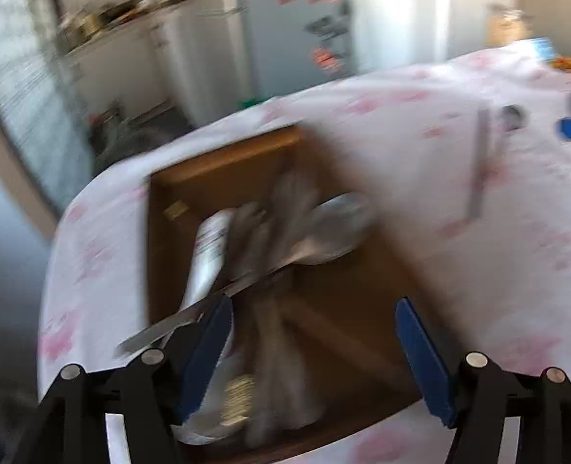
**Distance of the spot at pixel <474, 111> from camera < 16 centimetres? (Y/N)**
N

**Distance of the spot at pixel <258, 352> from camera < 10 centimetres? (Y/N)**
N

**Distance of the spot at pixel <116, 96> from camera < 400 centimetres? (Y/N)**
Y

